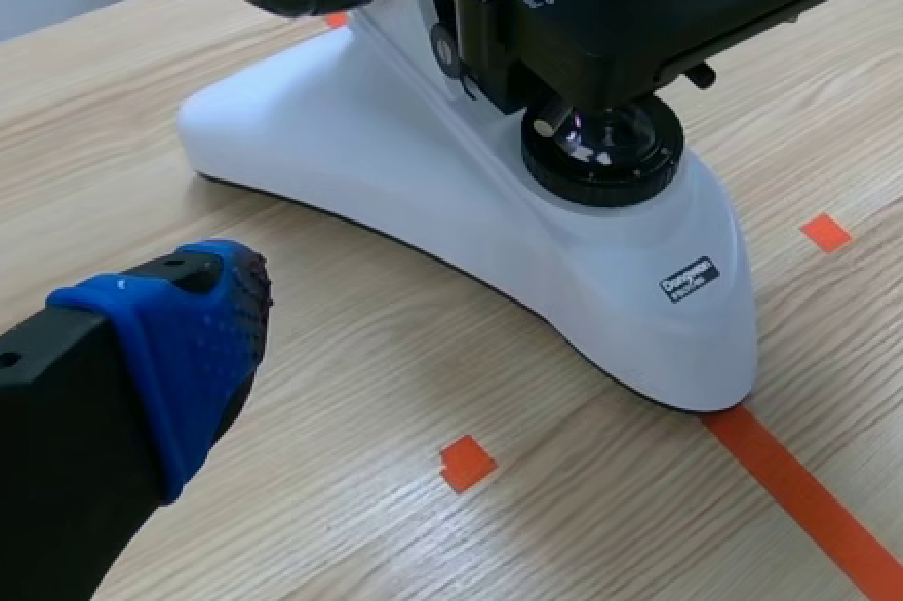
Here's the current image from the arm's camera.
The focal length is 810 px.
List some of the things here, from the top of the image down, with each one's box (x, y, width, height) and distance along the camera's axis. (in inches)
- orange tape: [800, 213, 54, 41]; 15.9 in
- orange tape: [441, 435, 56, 59]; 12.8 in

